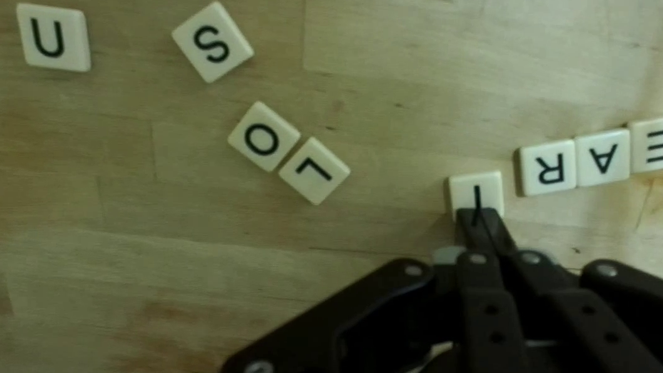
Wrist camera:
In this image, the depth of the tile @ (x=208, y=37) is roughly 14.4 centimetres.
To fit around the tile @ (x=208, y=37), the fingers should spread 1.9 centimetres.
